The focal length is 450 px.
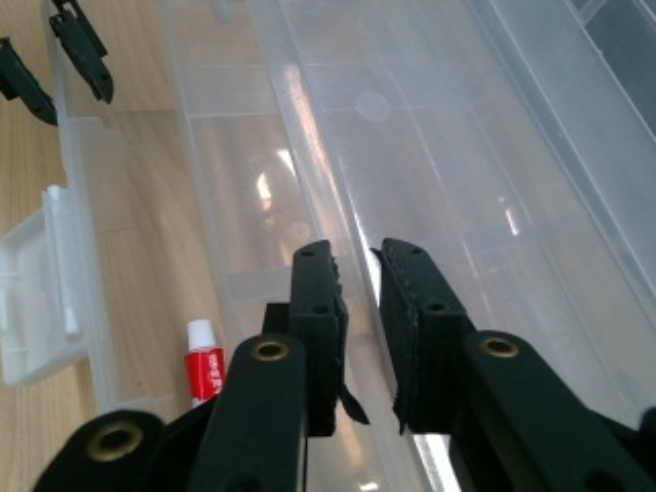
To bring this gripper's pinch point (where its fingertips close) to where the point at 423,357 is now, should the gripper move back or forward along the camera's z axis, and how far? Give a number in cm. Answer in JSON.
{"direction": "back", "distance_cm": 3.4}

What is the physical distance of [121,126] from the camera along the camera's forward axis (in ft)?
1.006

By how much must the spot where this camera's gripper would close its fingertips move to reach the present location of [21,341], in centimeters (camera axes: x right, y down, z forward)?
(-13.6, 3.2, 7.1)

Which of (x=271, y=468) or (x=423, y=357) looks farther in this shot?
(x=423, y=357)

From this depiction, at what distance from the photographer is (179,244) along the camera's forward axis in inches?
11.08

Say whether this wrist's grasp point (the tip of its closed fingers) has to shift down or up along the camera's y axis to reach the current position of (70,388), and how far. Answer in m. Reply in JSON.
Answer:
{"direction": "down", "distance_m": 0.066}

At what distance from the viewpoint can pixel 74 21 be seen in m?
0.196

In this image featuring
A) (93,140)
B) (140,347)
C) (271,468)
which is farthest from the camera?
(140,347)

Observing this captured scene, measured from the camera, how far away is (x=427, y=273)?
9.1 centimetres

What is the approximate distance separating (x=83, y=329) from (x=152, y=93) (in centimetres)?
22.7

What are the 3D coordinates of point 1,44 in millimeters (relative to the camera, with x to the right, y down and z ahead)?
(-135, -83, 179)

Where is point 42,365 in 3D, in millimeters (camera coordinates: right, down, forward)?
(-111, 46, 168)

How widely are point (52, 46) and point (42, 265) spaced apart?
100 mm

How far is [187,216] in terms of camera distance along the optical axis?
0.292m

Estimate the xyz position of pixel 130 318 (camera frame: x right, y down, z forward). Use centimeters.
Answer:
(-11.4, 4.2, 25.3)

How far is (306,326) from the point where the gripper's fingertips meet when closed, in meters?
0.037

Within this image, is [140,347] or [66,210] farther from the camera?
[140,347]

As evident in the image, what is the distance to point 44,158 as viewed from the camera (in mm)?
278

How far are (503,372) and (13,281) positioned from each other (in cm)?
21.0

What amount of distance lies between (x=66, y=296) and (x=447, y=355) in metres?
0.139

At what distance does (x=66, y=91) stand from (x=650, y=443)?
0.227 metres

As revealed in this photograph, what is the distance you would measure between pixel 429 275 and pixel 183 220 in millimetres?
232

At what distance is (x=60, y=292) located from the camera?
0.157 meters

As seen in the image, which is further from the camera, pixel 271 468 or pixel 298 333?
pixel 298 333

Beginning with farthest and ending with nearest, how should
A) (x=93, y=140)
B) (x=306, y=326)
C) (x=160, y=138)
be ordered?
(x=160, y=138) > (x=93, y=140) > (x=306, y=326)

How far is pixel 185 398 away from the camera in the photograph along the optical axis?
0.798ft

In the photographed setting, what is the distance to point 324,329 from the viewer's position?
7.8 centimetres
